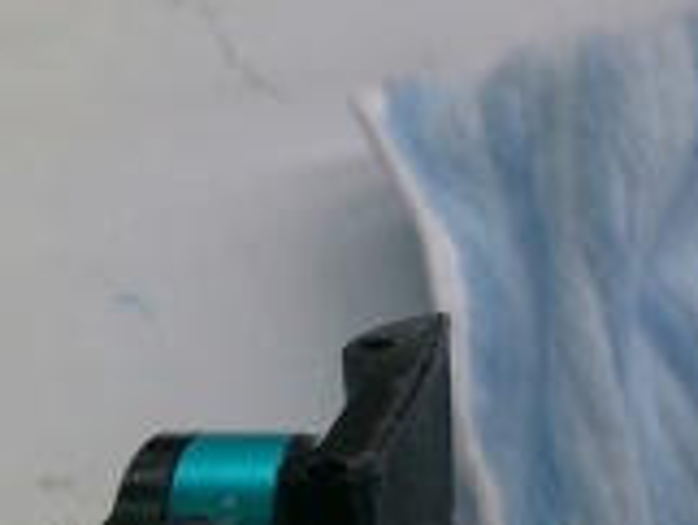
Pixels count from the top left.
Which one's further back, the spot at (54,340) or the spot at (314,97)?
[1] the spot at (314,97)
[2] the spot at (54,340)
[1] the spot at (314,97)
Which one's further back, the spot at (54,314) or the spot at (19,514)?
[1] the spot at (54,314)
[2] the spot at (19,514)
[1] the spot at (54,314)
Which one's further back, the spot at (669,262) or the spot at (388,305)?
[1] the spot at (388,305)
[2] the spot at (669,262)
[1] the spot at (388,305)
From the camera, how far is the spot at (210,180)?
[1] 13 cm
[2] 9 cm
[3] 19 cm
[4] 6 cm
[3] 19 cm
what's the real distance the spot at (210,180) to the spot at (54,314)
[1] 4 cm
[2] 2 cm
[1] 4 cm
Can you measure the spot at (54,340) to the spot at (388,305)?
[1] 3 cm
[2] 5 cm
[2] 5 cm
